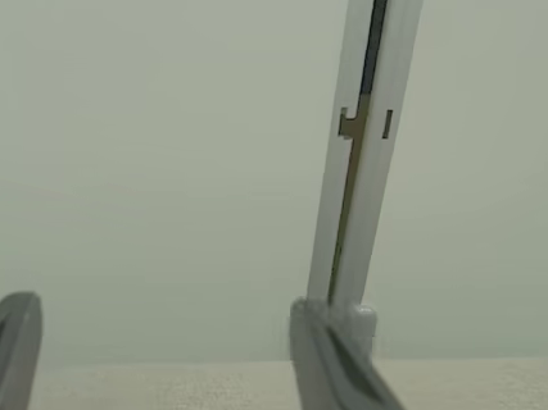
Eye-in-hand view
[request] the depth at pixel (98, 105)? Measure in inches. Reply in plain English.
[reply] Pixel (98, 105) is at a depth of 28.0 in.
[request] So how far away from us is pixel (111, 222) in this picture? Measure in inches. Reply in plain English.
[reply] The camera sees pixel (111, 222) at a depth of 29.7 in.
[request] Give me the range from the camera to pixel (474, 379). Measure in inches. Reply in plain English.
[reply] The depth of pixel (474, 379) is 18.7 in.
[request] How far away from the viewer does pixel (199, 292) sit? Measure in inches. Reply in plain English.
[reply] From where the picture was taken, pixel (199, 292) is about 32.1 in away.
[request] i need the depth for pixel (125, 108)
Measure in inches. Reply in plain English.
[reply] The distance between the lens and pixel (125, 108) is 28.4 in.
